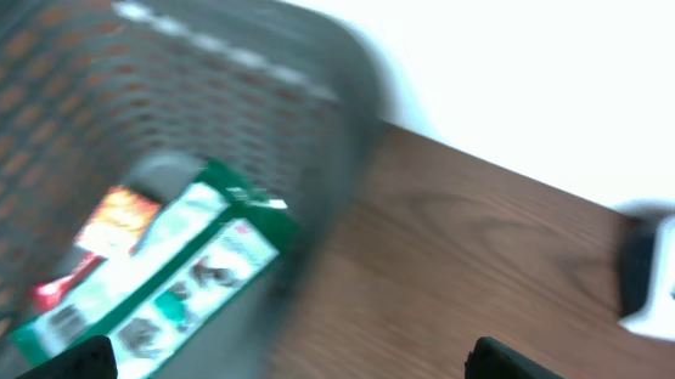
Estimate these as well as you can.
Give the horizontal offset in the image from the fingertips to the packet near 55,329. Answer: That's 0.244 m left.
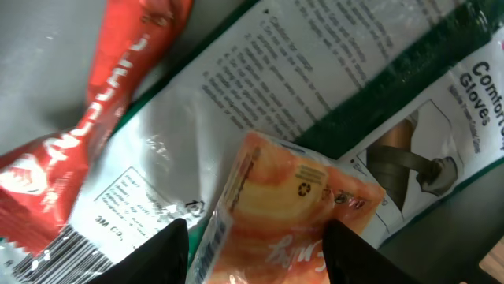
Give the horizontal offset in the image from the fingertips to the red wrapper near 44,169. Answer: That's 0.069 m left.
